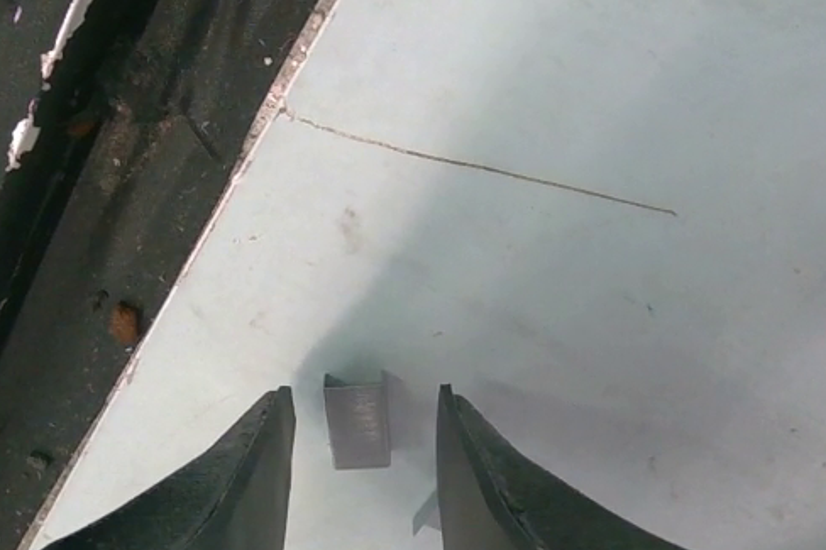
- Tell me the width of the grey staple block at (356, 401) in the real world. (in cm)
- Something like 1.3 cm.
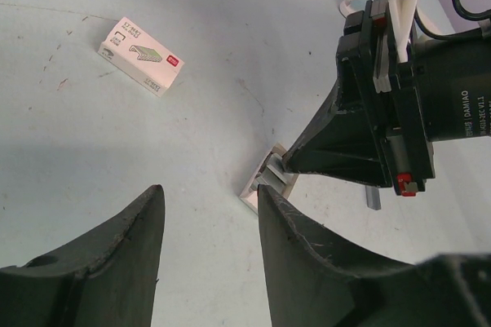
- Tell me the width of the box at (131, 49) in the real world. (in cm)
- Something like 3.2 cm.
